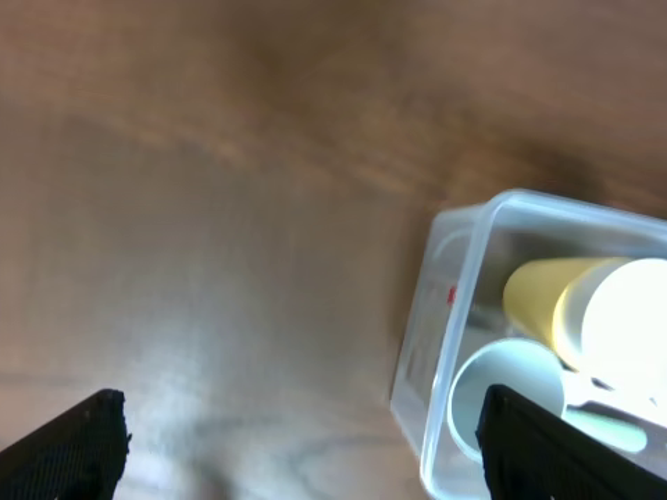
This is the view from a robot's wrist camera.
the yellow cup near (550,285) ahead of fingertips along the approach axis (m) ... 0.179
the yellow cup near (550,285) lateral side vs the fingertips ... right
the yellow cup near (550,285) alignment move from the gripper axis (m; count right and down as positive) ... [0.166, 0.075]
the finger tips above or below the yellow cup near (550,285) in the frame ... below
